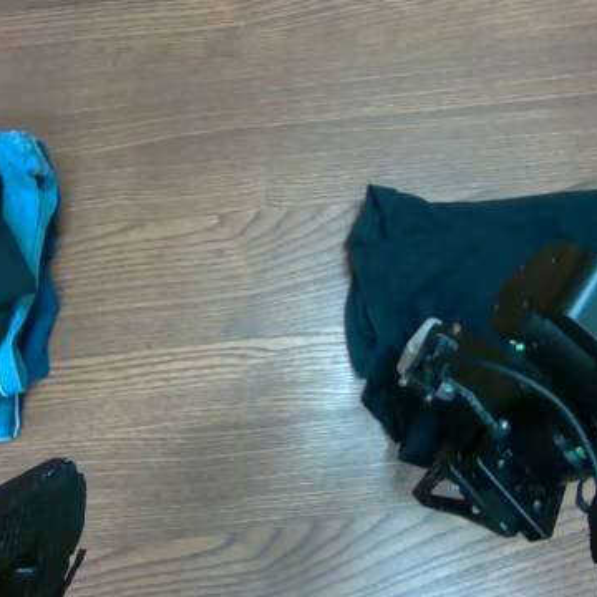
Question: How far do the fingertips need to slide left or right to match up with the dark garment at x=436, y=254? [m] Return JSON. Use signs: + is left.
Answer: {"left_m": -0.088}

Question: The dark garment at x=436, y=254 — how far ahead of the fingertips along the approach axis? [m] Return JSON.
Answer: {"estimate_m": 0.399}

